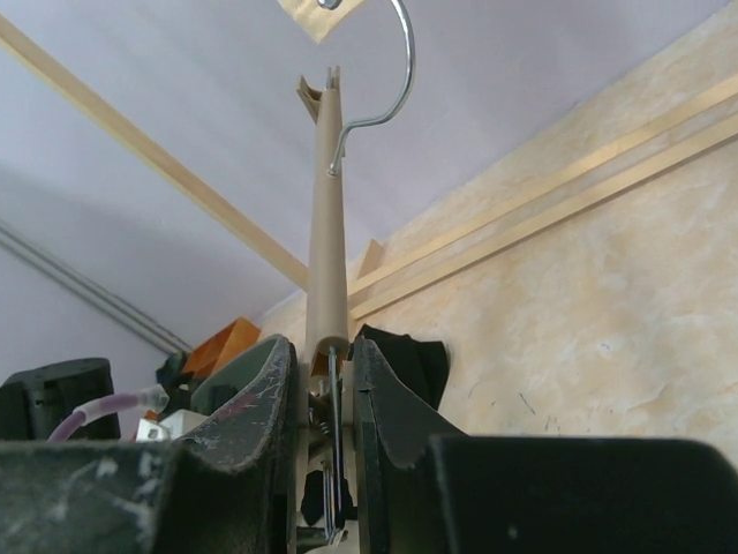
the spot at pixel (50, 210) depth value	84.6 cm
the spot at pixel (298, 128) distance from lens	66.6 cm
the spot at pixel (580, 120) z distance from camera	55.4 cm
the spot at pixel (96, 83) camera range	67.1 cm
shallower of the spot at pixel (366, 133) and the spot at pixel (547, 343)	the spot at pixel (547, 343)
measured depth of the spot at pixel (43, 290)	90.1 cm
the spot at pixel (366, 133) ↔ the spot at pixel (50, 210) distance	59.3 cm
